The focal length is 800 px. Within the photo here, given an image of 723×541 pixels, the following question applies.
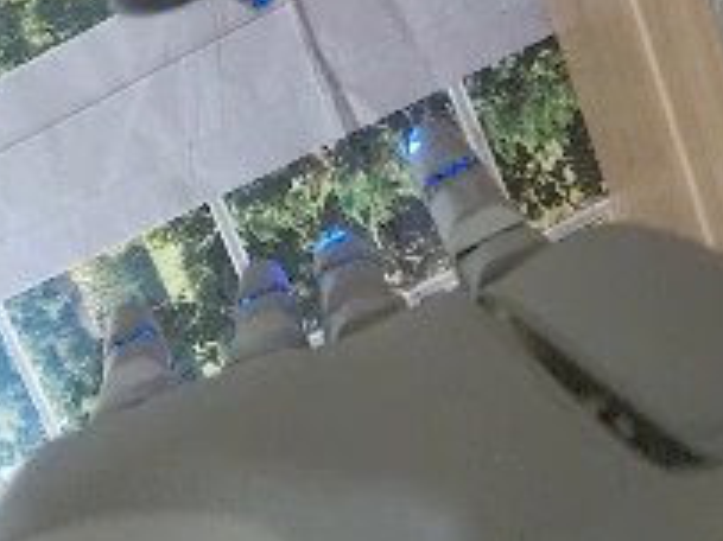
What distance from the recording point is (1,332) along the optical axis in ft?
2.04

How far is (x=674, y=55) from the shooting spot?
0.41 m

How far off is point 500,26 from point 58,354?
16.32 inches

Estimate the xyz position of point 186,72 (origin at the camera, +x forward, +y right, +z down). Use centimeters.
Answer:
(58.1, -13.5, -13.9)

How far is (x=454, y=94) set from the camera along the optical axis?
0.60m

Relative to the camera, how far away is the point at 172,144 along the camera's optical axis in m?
0.59

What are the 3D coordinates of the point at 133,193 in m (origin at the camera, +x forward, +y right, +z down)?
(0.601, -0.180, -0.056)

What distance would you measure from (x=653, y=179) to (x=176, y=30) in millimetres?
336

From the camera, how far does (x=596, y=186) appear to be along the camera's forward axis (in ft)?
2.05

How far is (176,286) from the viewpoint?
0.62 meters

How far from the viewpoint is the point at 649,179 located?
528 millimetres

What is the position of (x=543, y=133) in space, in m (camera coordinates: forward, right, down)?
(0.613, 0.127, -0.096)

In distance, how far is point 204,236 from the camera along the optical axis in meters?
0.61

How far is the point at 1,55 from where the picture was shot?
1.865 feet
